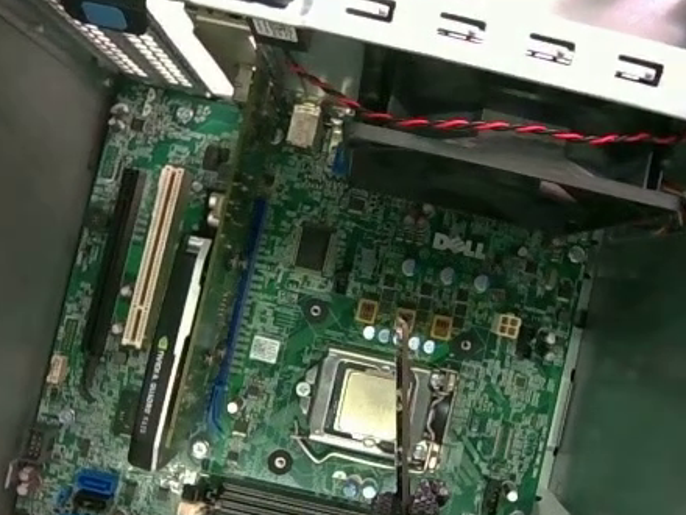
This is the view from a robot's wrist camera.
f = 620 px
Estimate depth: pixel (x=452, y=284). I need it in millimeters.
Estimated at 300 millimeters.
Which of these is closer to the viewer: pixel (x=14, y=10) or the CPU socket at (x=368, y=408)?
Pixel (x=14, y=10) is nearer.
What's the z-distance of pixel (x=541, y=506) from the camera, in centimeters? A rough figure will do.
It's about 31 centimeters away.
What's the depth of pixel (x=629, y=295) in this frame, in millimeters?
266 millimeters or so.
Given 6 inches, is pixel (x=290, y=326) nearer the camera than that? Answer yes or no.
no
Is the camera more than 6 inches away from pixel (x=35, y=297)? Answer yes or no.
yes
